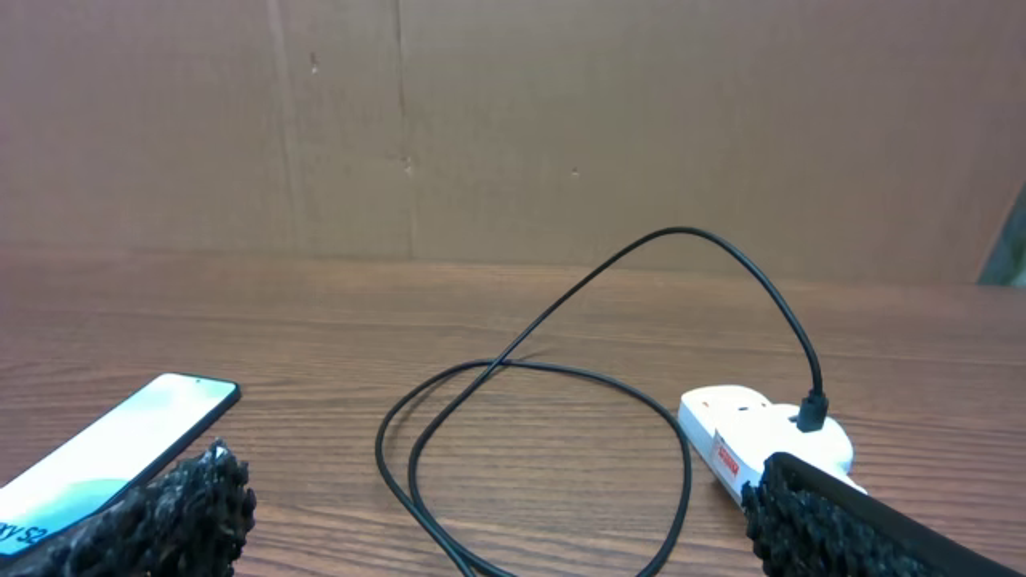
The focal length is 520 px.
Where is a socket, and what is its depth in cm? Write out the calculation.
Pixel: (746, 433)
Opposite edges: (695, 448), (845, 431)
Apparent size = √((845 - 695)² + (448 - 431)²) = 151 px
True size ≈ 8.9 cm
Distance from the camera = focal length × true size / apparent size = 520 × 8.9 / 151 = 30.6 cm
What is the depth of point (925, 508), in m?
0.313
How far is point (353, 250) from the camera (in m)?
0.657
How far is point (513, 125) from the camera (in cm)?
57.5
